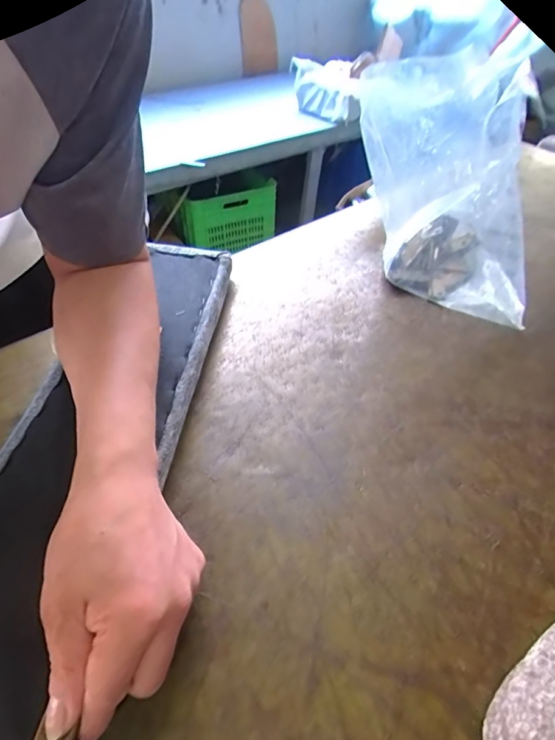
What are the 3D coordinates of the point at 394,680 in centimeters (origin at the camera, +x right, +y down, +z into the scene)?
(7.3, 19.3, 25.3)

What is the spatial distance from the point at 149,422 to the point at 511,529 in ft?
0.95

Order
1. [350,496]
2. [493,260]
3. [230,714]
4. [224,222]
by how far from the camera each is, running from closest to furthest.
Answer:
[230,714] < [350,496] < [493,260] < [224,222]

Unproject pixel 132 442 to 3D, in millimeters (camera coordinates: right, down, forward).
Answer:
(-95, 48, 268)

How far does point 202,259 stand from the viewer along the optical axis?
49.0 centimetres

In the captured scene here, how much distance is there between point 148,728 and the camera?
0.781 ft

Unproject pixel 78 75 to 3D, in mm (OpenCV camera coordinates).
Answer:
(-110, -163, 226)

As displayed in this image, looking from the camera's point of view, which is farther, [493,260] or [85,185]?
[493,260]

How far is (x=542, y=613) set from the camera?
282mm

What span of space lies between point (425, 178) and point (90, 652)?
52.3 centimetres

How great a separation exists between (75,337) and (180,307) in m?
0.13

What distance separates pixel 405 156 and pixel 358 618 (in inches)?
17.67

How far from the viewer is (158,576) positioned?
8.77 inches

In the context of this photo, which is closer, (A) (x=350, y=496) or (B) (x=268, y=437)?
(A) (x=350, y=496)

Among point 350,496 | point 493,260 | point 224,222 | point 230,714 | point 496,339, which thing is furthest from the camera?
point 224,222

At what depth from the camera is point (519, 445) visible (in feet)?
1.22

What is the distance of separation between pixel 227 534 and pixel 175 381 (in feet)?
0.46

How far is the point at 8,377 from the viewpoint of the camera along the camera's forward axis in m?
0.41

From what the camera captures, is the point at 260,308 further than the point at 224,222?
No

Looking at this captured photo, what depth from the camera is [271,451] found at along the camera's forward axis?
0.36 meters

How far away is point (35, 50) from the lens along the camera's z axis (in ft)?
0.68

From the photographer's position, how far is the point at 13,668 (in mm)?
231
